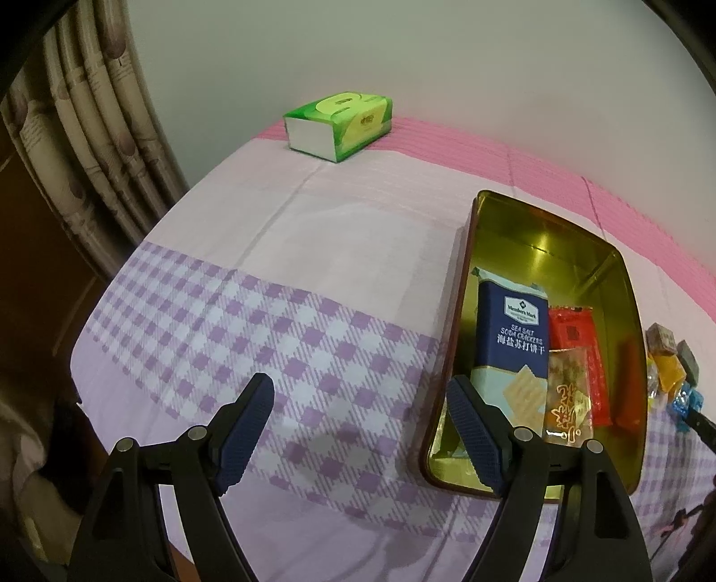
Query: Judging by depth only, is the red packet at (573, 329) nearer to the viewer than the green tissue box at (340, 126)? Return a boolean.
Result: true
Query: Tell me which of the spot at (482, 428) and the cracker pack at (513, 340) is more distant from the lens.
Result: the cracker pack at (513, 340)
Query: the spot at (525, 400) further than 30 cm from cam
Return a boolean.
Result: false
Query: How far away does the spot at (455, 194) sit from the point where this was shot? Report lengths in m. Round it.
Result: 0.29 m
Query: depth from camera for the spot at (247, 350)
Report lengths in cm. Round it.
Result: 19 cm
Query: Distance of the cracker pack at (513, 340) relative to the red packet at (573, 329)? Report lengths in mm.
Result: 92 mm
